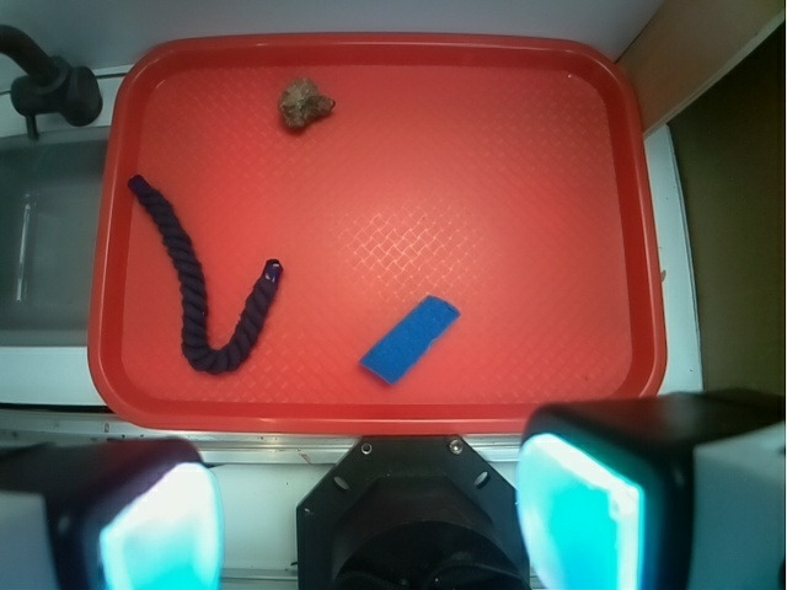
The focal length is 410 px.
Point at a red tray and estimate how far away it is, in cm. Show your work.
Pixel: (517, 73)
Endpoints: (98, 235), (654, 235)
Size in pixels = 654 - 98 = 556 px
Physical size ≈ 39.9 cm
Distance from the camera = focal length * physical size / size in pixels = 410 * 39.9 / 556 = 29.4 cm
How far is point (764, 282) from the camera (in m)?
0.240
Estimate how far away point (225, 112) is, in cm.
30.6
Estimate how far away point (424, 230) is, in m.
0.296
